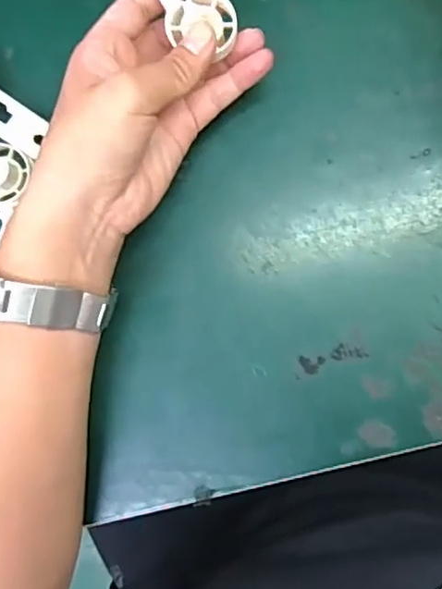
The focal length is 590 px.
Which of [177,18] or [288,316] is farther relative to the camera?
[288,316]

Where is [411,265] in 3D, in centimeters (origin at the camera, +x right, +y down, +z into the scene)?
(12.3, -1.9, 36.9)

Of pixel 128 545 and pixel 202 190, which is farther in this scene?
pixel 128 545

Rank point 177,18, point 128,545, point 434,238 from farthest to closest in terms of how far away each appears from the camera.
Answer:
point 128,545 > point 434,238 > point 177,18

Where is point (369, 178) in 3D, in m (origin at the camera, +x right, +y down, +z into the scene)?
(0.097, -0.076, 0.371)

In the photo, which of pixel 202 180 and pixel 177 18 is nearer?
pixel 177 18

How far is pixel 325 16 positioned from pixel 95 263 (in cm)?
22.5

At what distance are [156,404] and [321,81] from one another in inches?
9.22

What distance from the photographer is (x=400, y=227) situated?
1.211 ft

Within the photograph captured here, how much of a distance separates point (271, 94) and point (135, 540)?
41.3 cm

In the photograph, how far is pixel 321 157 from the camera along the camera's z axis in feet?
1.232

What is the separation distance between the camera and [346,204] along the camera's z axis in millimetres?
373

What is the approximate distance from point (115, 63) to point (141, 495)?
0.255 m

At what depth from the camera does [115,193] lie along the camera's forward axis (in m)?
0.309

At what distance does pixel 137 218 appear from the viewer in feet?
1.080

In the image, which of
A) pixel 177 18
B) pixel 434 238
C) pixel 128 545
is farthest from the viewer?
pixel 128 545

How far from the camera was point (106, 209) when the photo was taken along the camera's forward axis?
31.3cm

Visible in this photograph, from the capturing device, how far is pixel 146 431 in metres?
0.381

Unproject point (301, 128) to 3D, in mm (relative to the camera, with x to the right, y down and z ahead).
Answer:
(54, -110, 377)

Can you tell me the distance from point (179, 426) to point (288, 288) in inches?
4.29

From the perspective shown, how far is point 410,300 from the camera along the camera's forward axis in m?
0.369

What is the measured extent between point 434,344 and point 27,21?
344mm

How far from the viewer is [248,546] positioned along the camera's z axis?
0.385m
